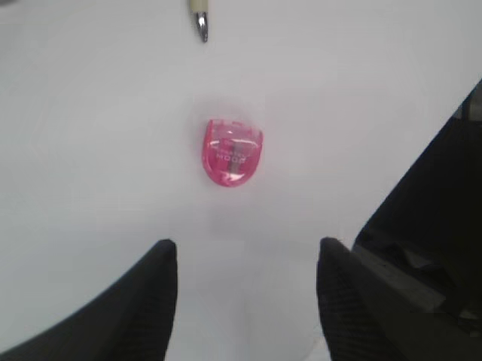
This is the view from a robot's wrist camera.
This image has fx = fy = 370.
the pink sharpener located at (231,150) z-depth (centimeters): 22
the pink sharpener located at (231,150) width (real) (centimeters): 4
